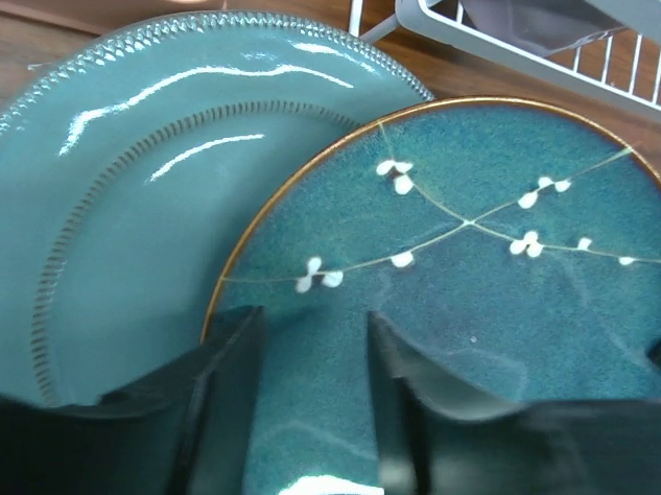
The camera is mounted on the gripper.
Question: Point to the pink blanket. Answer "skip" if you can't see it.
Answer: skip

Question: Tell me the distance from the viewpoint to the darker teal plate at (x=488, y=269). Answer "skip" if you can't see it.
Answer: It's 17.7 cm away.

